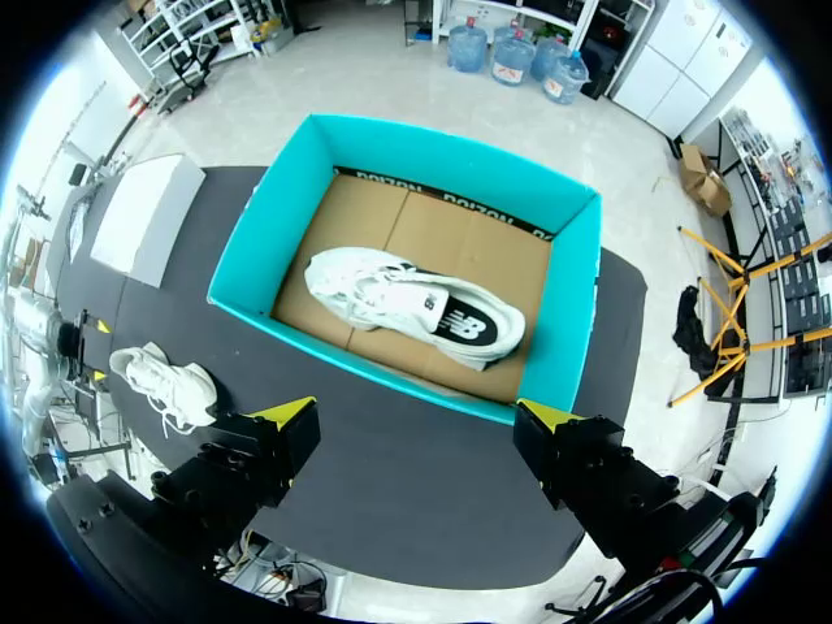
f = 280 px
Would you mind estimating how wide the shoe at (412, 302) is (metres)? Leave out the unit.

0.073

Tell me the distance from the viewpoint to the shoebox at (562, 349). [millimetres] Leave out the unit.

282

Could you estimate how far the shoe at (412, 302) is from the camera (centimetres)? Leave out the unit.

29.9

